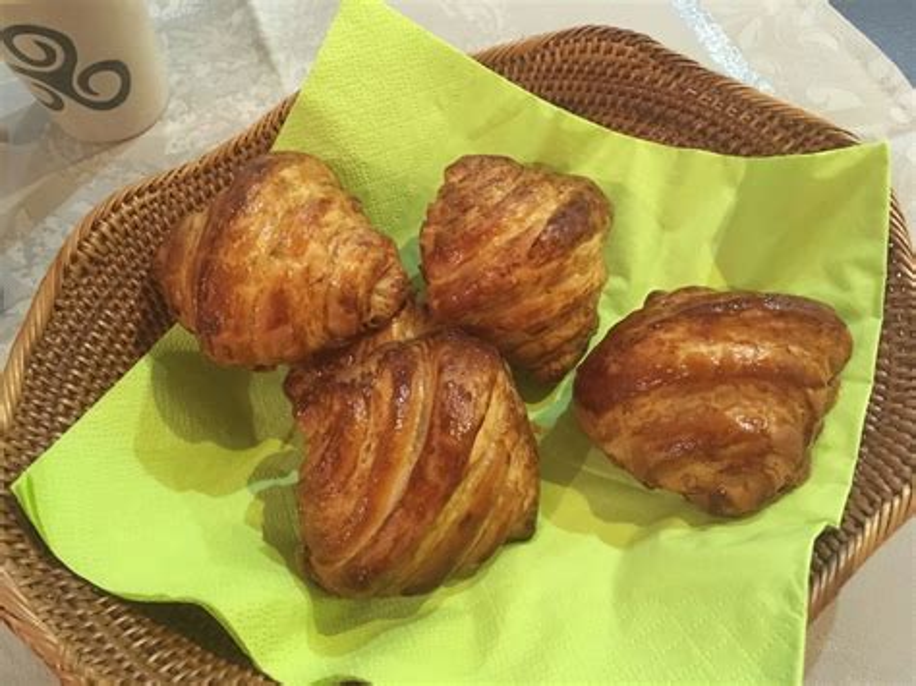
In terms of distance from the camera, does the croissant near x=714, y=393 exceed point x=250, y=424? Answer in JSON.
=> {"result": false}
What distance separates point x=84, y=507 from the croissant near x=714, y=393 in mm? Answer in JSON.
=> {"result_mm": 241}
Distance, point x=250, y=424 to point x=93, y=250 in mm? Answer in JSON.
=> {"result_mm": 97}
